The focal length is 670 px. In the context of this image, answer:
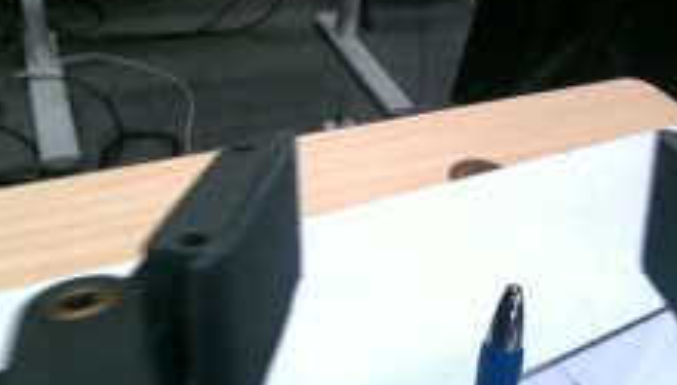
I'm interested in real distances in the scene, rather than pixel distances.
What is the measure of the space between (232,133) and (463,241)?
3.885 feet

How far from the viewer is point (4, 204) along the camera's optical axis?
1.299 ft

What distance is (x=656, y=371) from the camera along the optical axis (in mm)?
224

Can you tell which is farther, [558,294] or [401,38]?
[401,38]

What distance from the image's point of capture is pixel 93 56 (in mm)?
1681

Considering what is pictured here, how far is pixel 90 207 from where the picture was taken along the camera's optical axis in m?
0.40

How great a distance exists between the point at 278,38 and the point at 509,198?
1.53m

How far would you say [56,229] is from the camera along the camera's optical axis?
0.39 m

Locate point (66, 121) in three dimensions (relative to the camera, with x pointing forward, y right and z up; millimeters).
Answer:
(1452, -549, 147)

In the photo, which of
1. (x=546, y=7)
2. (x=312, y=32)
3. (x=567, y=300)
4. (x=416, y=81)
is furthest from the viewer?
(x=312, y=32)

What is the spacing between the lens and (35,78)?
154.5 cm

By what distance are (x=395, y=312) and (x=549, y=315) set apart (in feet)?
0.27

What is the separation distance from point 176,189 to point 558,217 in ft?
0.76

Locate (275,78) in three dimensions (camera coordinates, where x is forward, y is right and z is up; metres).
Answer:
(1.704, -0.150, 0.286)

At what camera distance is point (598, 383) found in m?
0.22

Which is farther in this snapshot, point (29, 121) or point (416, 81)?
point (416, 81)

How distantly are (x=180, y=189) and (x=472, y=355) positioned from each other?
20.4 cm

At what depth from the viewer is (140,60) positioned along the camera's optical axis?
1693 millimetres

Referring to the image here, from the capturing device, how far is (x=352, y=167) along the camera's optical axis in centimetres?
45.0

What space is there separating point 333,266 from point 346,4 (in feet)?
5.01

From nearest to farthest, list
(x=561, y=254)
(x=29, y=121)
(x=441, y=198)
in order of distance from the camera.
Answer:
(x=561, y=254), (x=441, y=198), (x=29, y=121)

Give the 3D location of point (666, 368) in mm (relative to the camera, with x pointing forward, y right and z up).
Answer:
(222, 115, -62)

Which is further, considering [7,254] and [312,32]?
[312,32]
